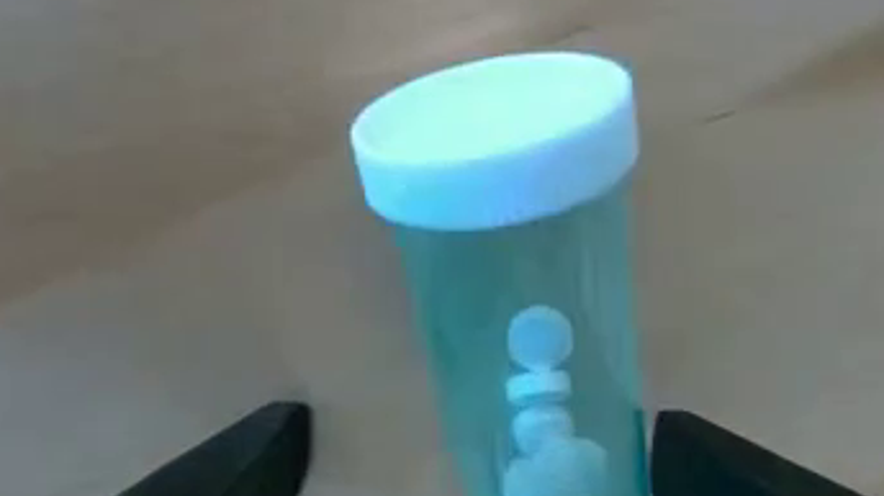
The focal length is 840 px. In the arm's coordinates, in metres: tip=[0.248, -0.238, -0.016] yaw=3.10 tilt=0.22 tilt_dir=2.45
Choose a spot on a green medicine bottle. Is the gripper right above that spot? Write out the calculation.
Green medicine bottle: at (533, 386)
Spot straight below the gripper: (488, 449)
Offset right in the image ≈ 0.000 m
Offset up in the image ≈ 0.019 m
Image right, in the arm's axes = (cos(yaw), sin(yaw)) = (cos(3.10), sin(3.10)) = (-0.999, 0.042)
Image up, in the arm's axes = (-sin(yaw), cos(yaw)) = (-0.042, -0.999)
Move = offset right · image right + offset up · image up = 0.000 · (-0.999, 0.042) + 0.019 · (-0.042, -0.999) = (-0.001, -0.019) m
Goal = tip + move = (0.248, -0.238) + (-0.001, -0.019) = (0.247, -0.257) m
Length of the move = √((-0.001)² + (-0.019)²) = 0.019 m
Lined up (within 0.02 m)? 0.019 < 0.02, so yes
